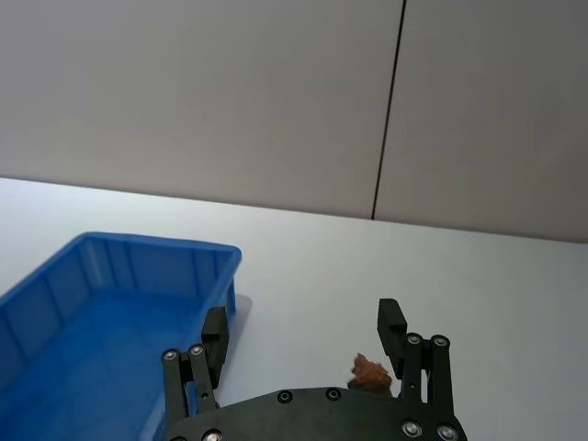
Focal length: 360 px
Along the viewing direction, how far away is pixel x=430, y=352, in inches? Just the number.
5.8

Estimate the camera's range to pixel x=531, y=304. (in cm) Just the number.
41.5

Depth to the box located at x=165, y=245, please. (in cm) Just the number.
36.8

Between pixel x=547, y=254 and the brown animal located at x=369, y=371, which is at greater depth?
pixel x=547, y=254

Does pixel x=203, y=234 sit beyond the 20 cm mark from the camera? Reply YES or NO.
YES

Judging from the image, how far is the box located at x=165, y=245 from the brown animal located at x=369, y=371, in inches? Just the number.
9.2

